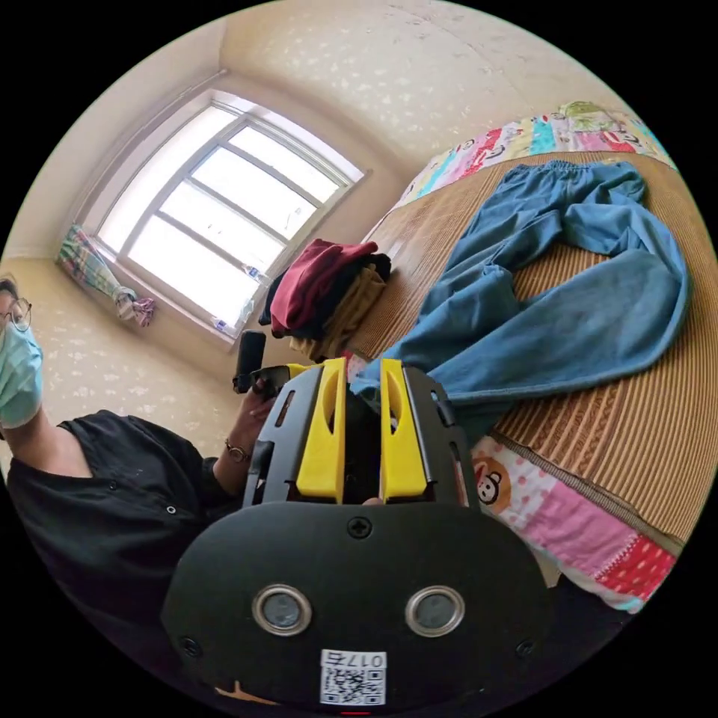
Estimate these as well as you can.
The surface at x=380, y=184 appears at a camera distance of 1396 mm.
In camera coordinates, the surface at x=315, y=283 has a depth of 484 mm.
The z-distance from the camera to the surface at x=415, y=465 is 65 mm.
Of the surface at x=307, y=452 and the surface at x=428, y=384, the one nearer the lens is the surface at x=307, y=452.
The nearer to the camera, of the surface at x=367, y=277 and the surface at x=473, y=425, is the surface at x=473, y=425.
The vector from the surface at x=307, y=452 to the surface at x=428, y=384 has a length of 63 mm.
